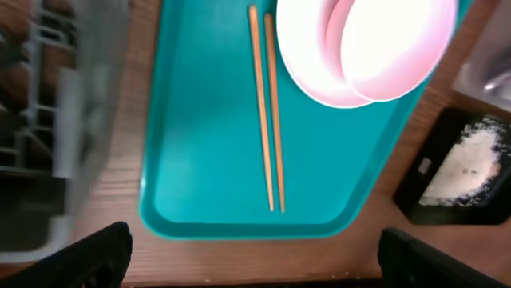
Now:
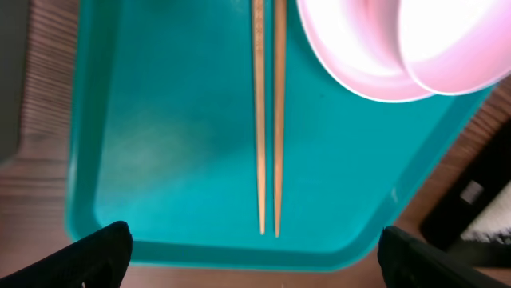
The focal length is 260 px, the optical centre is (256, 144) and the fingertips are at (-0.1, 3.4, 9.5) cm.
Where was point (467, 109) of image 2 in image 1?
[408, 105]
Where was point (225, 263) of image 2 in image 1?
[246, 235]
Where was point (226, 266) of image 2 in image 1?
[247, 237]
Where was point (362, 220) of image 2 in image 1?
[345, 196]
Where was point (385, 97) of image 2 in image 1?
[344, 105]
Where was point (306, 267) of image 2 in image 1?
[306, 235]
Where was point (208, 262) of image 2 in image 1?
[234, 235]
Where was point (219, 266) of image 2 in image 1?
[242, 237]
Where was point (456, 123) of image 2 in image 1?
[402, 116]
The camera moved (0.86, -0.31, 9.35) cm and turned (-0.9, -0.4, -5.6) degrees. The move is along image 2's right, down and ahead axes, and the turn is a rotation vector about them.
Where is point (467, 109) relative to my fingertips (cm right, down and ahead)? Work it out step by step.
Same point in image 1: (408, 105)
Lens distortion: small
With the camera's turn undone = (408, 105) rotated by (0.9, 0.4, 5.6) degrees = (414, 116)
Disparity in x = 414 - 467 = -53 px
Pixels from centre = 414 - 256 = 158 px
Depth = (focal length * move right - pixels from centre * move ahead) / disparity = (260 * 0.86 - 158 * 9.35) / (-53) = (223.6 - 1477.3) / (-53) = -1253.7 / (-53) = 23.7 cm
Right of the camera ≈ 19.5 cm
Down from the camera ≈ -3.3 cm
From the fingertips = (right, down, depth) - fingertips = (19.5, -3.3, 23.7) - (-0.1, 3.4, 9.5) = (19.6, -6.7, 14.2) cm
Between the fingers? no
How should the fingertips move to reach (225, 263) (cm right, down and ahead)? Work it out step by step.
Same point in image 1: (246, 235)
Lens distortion: small
With the camera's turn undone = (246, 235) rotated by (0.9, 0.4, 5.6) degrees = (239, 229)
Disparity in y = 229 - 263 = -34 px
Pixels from centre = 229 - 144 = 85 px
Depth = (focal length * move down - pixels from centre * move ahead) / disparity = (260 * (-0.31) - 85 * 9.35) / (-34) = (-80.6 - 794.75) / (-34) = -875.35 / (-34) = 25.7 cm
Right of the camera = (x - centre x) * depth / focal length = (225 - 256) * 25.7 / 260 = -3.1 cm
Down from the camera = (y - centre y) * depth / focal length = (263 - 144) * 25.7 / 260 = 11.8 cm
From the fingertips = (right, down, depth) - fingertips = (-3.1, 11.8, 25.7) - (-0.1, 3.4, 9.5) = (-3.0, 8.4, 16.2) cm
Between the fingers? no
